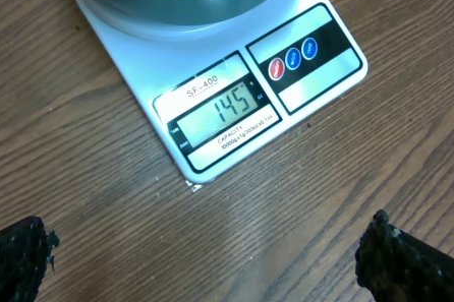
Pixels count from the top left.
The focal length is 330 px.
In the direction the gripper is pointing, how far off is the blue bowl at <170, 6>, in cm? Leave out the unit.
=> 9.1
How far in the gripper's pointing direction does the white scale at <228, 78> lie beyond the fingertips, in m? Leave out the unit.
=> 0.139
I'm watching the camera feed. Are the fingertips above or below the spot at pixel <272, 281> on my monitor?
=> above
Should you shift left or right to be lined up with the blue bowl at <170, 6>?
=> left
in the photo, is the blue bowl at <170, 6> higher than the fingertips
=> yes
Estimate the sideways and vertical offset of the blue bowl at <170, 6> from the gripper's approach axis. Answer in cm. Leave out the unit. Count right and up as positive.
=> (-1.8, +5.2)
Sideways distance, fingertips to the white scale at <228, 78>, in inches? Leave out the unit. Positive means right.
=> +0.5
